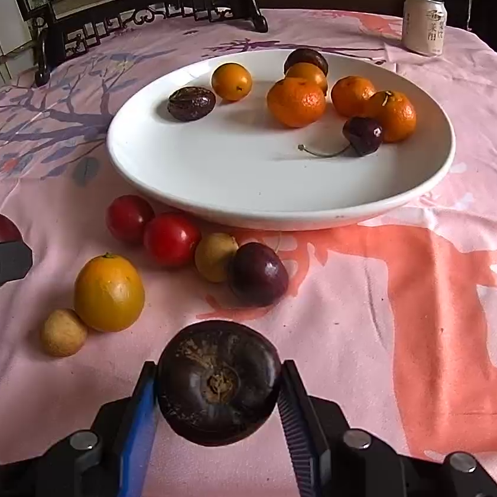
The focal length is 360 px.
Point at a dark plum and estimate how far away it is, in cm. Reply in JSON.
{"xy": [218, 369], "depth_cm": 10.8}
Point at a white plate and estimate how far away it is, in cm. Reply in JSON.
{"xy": [231, 166], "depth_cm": 24.2}
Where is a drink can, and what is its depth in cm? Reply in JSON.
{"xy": [425, 15], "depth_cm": 33.7}
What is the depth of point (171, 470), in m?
0.14
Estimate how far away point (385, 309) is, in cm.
16.8
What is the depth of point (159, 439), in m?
0.14
